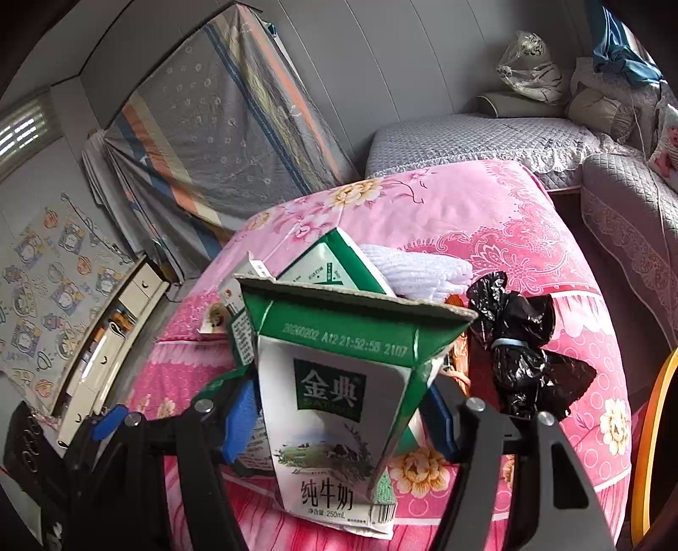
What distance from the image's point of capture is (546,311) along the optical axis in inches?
6.24

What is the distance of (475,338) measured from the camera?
0.18m

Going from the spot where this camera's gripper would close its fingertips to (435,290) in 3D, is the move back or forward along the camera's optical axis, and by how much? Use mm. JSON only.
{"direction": "forward", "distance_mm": 65}

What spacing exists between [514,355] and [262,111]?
1.47 meters

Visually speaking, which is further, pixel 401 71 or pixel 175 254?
pixel 175 254

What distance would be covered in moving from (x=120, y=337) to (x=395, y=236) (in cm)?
236.4

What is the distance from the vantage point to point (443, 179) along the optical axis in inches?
16.67

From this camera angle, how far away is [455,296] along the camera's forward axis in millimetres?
197

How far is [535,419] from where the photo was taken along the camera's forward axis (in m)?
0.06

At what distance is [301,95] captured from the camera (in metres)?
1.11

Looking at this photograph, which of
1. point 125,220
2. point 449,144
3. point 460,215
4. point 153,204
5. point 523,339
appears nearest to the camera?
point 523,339

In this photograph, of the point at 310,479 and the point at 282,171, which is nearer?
the point at 310,479

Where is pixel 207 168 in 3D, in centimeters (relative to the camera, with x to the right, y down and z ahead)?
(-83.1, -76.2, 136.4)

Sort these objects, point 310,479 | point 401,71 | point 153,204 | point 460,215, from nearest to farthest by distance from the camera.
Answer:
point 310,479, point 460,215, point 401,71, point 153,204

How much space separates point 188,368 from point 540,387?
0.42 m

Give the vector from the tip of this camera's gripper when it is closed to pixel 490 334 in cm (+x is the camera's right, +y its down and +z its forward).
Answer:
(11.3, -0.2, 4.1)

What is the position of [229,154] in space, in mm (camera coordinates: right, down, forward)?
(-645, -793, 1300)

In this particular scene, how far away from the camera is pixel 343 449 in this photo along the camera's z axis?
0.325 ft

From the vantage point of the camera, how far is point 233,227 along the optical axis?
164.8cm

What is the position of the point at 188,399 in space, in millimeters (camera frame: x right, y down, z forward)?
(-204, 150, 288)

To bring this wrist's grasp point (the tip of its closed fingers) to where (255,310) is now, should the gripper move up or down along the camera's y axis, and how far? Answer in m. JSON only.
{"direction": "up", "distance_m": 0.028}

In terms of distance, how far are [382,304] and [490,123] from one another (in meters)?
1.53

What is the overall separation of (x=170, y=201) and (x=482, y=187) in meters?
1.95

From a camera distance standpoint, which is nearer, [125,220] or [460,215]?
[460,215]

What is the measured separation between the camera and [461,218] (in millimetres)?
322

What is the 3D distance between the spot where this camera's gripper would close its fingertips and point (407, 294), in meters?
0.10

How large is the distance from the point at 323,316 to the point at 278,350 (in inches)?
0.78
